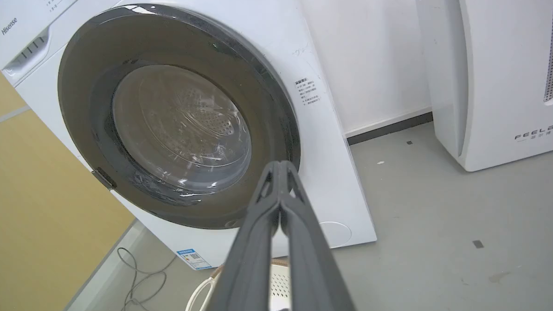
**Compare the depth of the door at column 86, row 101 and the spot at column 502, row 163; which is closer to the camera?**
door at column 86, row 101

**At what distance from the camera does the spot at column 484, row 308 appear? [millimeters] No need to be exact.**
424

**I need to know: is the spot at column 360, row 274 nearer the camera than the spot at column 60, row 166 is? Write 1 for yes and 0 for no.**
1

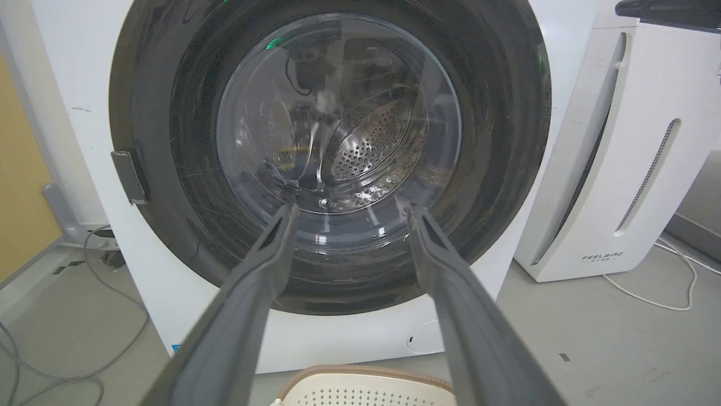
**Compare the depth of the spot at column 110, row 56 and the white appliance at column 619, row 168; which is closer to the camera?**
spot at column 110, row 56

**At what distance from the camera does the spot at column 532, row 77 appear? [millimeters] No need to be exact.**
297

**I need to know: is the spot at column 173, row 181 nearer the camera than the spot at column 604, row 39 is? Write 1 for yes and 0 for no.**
1

